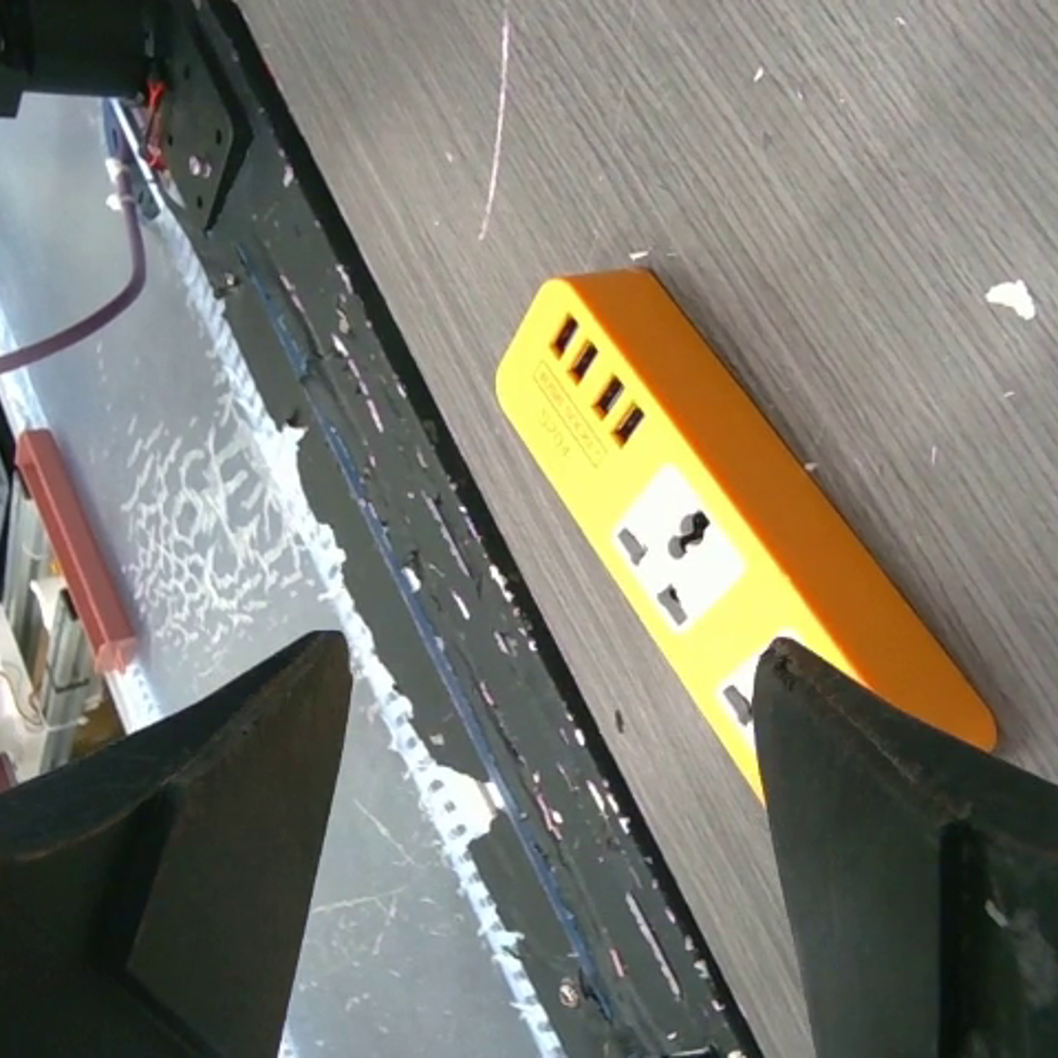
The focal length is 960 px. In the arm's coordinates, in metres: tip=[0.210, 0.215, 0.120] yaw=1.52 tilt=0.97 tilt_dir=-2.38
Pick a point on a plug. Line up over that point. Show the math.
Plug: pixel (741, 563)
Spot straight below the gripper: (901, 530)
Offset right in the image ≈ -0.025 m
Offset up in the image ≈ -0.007 m
Image right, in the arm's axes = (cos(yaw), sin(yaw)) = (cos(1.52), sin(1.52)) = (0.051, 0.999)
Image up, in the arm's axes = (-sin(yaw), cos(yaw)) = (-0.999, 0.051)
Move = offset right · image right + offset up · image up = -0.025 · (0.051, 0.999) + (-0.007) · (-0.999, 0.051) = (0.006, -0.025) m
Target = tip + move = (0.210, 0.215) + (0.006, -0.025) = (0.216, 0.190) m
Distance to move = √(0.006² + (-0.025)²) = 0.026 m
Lined up before the move (within 0.02 m)? 0.026 ≥ 0.02, so no
